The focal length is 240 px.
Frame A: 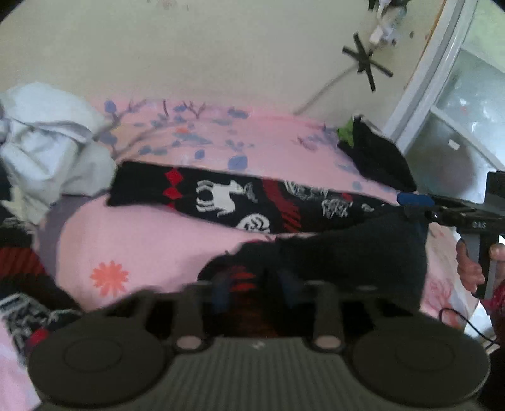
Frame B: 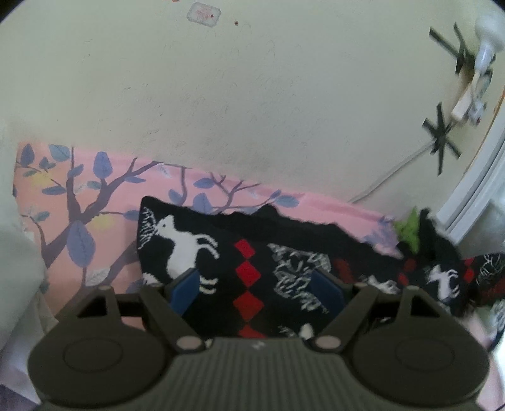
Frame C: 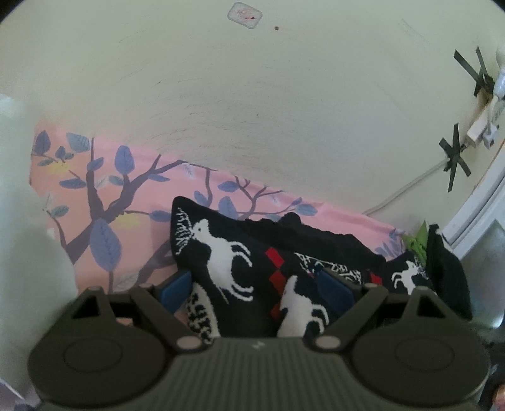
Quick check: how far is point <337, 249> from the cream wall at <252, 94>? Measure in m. about 0.224 meters
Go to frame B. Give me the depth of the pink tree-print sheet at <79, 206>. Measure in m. about 0.188 meters
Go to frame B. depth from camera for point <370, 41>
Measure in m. about 0.234 meters
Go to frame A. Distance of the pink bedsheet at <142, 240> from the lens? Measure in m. about 0.179 meters
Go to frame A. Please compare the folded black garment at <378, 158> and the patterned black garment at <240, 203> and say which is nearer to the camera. the patterned black garment
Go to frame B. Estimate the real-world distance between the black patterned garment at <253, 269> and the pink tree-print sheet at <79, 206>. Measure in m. about 0.185 meters
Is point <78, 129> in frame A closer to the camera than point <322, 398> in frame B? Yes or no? no
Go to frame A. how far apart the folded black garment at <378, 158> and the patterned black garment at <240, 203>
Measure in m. about 0.410 meters
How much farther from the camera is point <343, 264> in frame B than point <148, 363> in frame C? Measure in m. 0.215 meters
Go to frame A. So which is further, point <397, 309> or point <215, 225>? point <215, 225>
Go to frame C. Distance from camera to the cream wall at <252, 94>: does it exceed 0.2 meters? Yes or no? yes
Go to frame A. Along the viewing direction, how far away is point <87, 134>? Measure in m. about 0.163 meters
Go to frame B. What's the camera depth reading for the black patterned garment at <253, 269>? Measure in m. about 0.201 meters
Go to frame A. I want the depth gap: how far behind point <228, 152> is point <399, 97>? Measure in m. about 0.290 meters
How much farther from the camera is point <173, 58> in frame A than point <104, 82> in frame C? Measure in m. 0.151 meters
